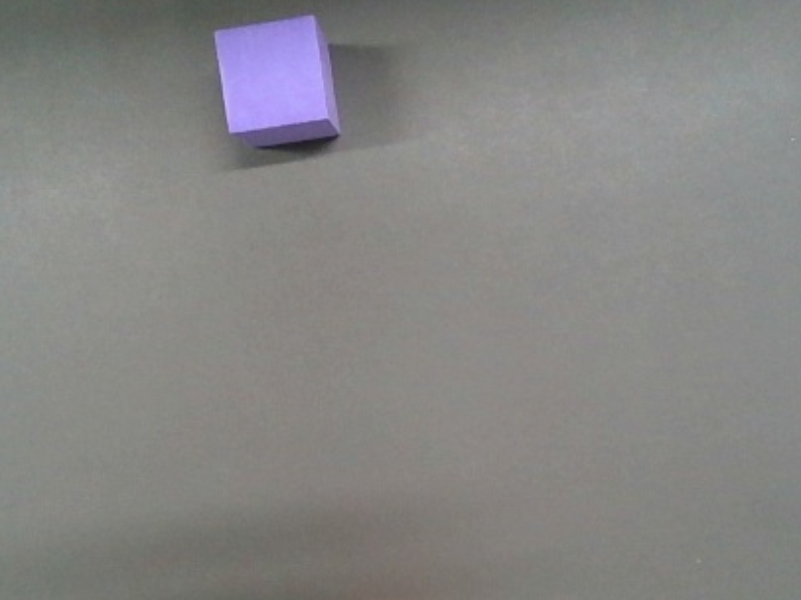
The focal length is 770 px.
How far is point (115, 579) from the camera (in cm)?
56.9
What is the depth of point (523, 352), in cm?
52.7
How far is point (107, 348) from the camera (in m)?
0.54
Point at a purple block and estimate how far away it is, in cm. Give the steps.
Pixel: (273, 64)
Opposite edges: (224, 90), (329, 74)
Size in the image = √((329 - 224)² + (90 - 74)²) = 106 px
Physical size ≈ 6.4 cm
Depth = focal length × physical size / size in the image = 770 × 6.4 / 106 = 46.5 cm
